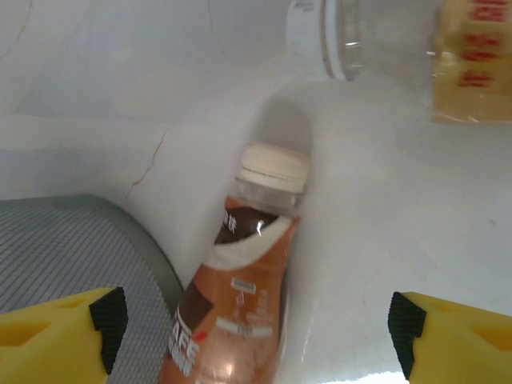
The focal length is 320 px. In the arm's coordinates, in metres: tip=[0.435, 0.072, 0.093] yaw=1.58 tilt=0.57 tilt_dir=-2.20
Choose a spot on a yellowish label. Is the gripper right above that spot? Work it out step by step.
Yellowish label: pixel (472, 64)
Going straight down, the gripper lands at: (327, 239)
Offset right in the image ≈ 0.050 m
Offset up in the image ≈ 0.067 m
Image right, in the arm's axes = (cos(yaw), sin(yaw)) = (cos(1.58), sin(1.58)) = (-0.009, 1.000)
Image up, in the arm's axes = (-sin(yaw), cos(yaw)) = (-1.000, -0.009)
Move = offset right · image right + offset up · image up = 0.050 · (-0.009, 1.000) + 0.067 · (-1.000, -0.009) = (-0.067, 0.049) m
Target = tip + move = (0.435, 0.072) + (-0.067, 0.049) = (0.368, 0.121) m
Length of the move = √((-0.067)² + 0.049²) = 0.083 m
Lined up (within 0.02 m)? 0.083 ≥ 0.02, so no
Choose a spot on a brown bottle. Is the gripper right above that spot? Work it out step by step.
Brown bottle: pixel (240, 304)
Going straight down, the gripper lands at: (327, 239)
Offset right in the image ≈ -0.026 m
Offset up in the image ≈ -0.022 m
Image right, in the arm's axes = (cos(yaw), sin(yaw)) = (cos(1.58), sin(1.58)) = (-0.009, 1.000)
Image up, in the arm's axes = (-sin(yaw), cos(yaw)) = (-1.000, -0.009)
Move = offset right · image right + offset up · image up = -0.026 · (-0.009, 1.000) + (-0.022) · (-1.000, -0.009) = (0.022, -0.026) m
Target = tip + move = (0.435, 0.072) + (0.022, -0.026) = (0.457, 0.046) m
Length of the move = √(0.022² + (-0.026)²) = 0.034 m
Lined up (within 0.02 m)? 0.034 ≥ 0.02, so no
